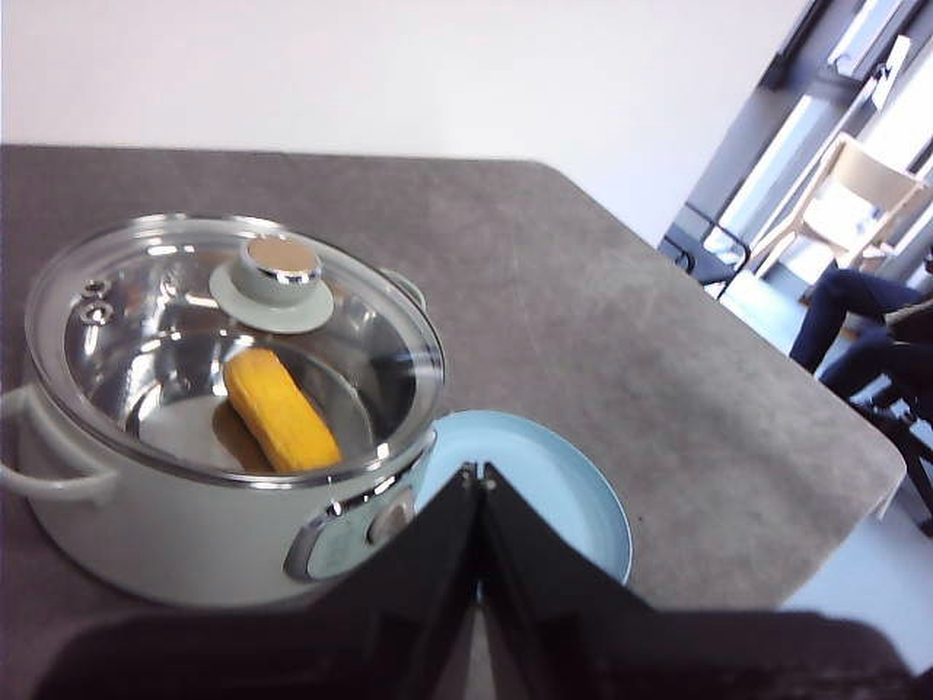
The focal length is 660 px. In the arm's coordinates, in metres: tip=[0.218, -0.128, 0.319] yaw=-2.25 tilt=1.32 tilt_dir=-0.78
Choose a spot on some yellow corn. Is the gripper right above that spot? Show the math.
Yellow corn: pixel (280, 407)
Where the gripper would land: below the picture
Error right in the picture ≈ -0.057 m
Error up in the picture ≈ 0.237 m
Picture right, in the arm's axes = (cos(yaw), sin(yaw)) = (cos(-2.25), sin(-2.25)) = (-0.628, -0.778)
Picture up, in the arm's axes = (-sin(yaw), cos(yaw)) = (0.778, -0.628)
Move = error right × picture right + error up × picture up = -0.057 × (-0.628, -0.778) + 0.237 × (0.778, -0.628) = (0.220, -0.104) m
Goal = tip + move = (0.218, -0.128) + (0.220, -0.104) = (0.438, -0.232) m
Length of the move = √(0.220² + (-0.104)²) = 0.243 m
Lined up (within 0.02 m)? 0.243 ≥ 0.02, so no
